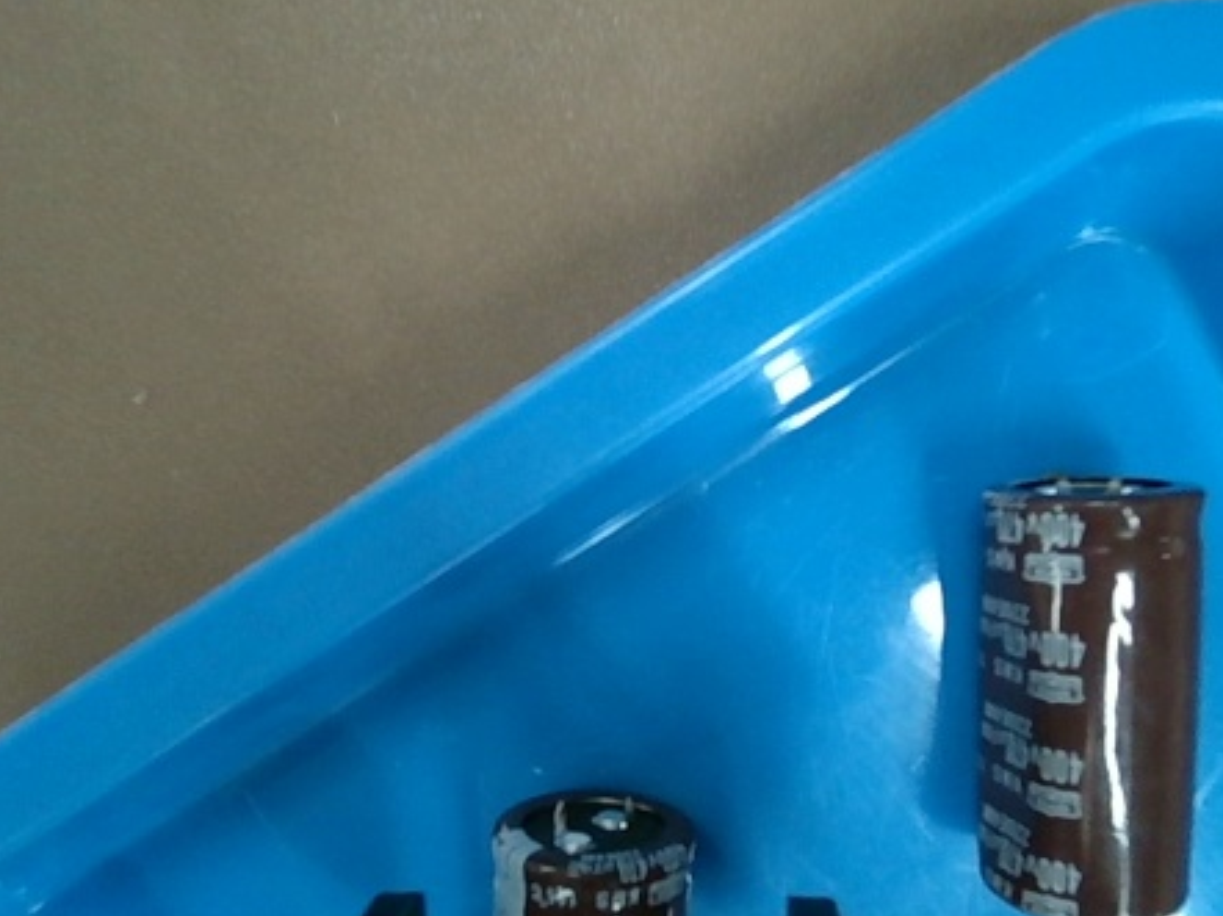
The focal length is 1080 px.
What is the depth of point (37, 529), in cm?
17.0
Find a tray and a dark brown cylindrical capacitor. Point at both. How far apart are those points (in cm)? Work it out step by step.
Tray: pixel (1193, 250), depth ≈ 15.5 cm
Dark brown cylindrical capacitor: pixel (1094, 557), depth ≈ 14.2 cm
Offset across the image ≈ 4.9 cm
Depth offset = 15.5 − 14.2 = 1.3 cm
Straight-line distance = √(offset across the image² + depth offset²) = √(4.9² + 1.3²) = 5.1 cm
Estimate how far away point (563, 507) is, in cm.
14.4
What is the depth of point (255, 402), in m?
0.167
